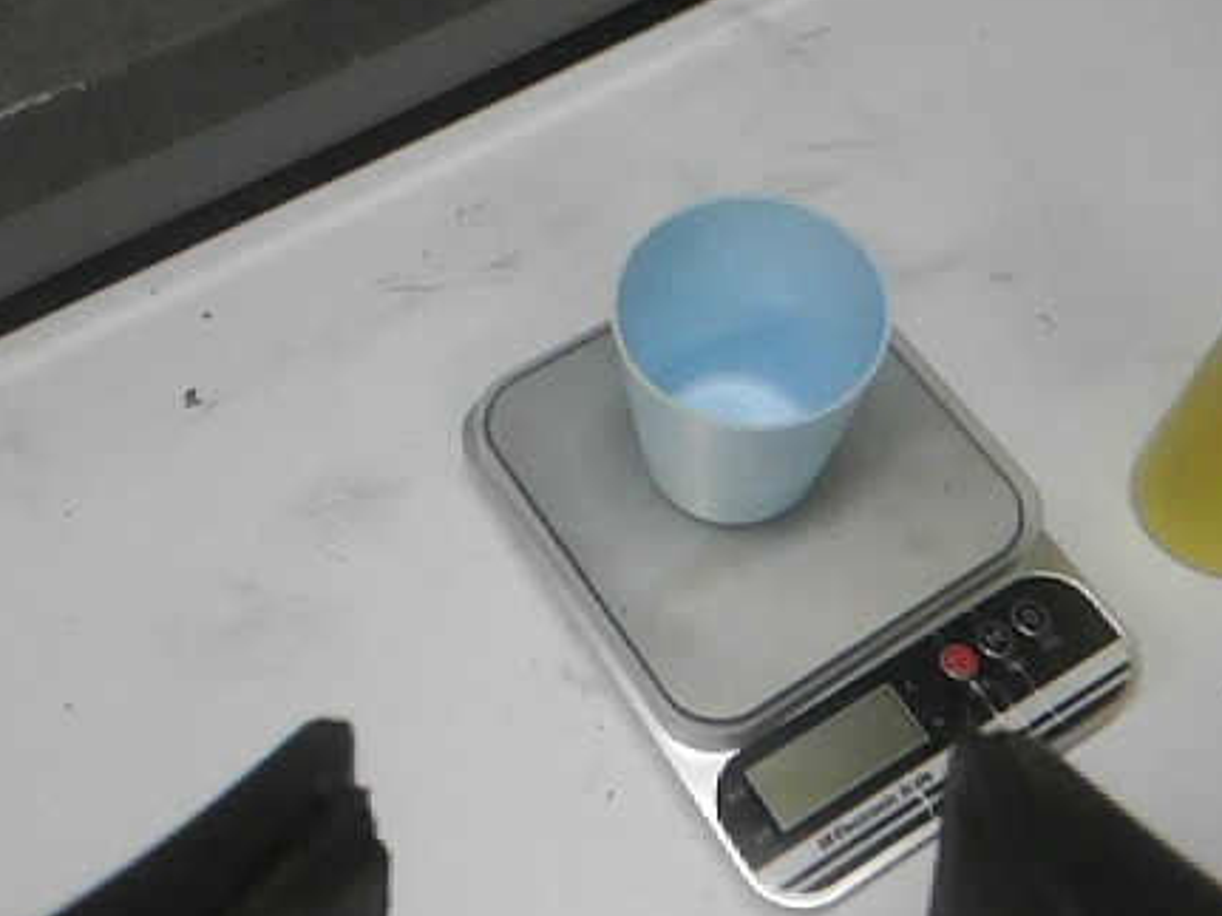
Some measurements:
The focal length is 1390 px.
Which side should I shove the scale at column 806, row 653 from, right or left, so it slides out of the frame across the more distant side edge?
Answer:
right
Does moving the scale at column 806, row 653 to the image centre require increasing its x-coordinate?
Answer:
no
